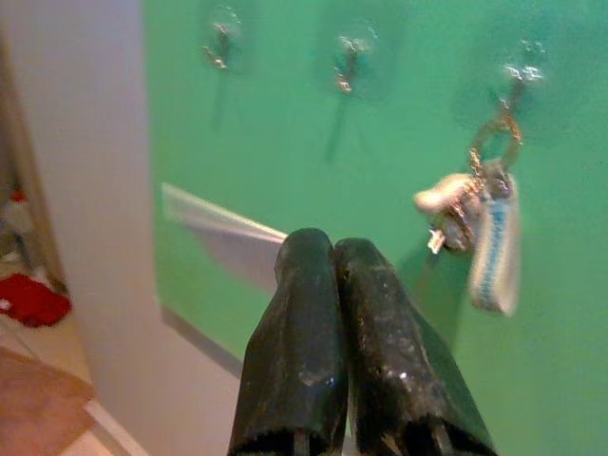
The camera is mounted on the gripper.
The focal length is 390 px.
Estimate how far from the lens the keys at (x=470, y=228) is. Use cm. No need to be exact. It's roughly 19 centimeters from the lens.
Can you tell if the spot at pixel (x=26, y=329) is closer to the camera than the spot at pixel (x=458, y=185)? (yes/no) no
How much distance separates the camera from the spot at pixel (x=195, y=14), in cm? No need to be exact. The depth is 28 centimeters.
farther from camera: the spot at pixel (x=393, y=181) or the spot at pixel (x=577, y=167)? The spot at pixel (x=393, y=181) is farther.
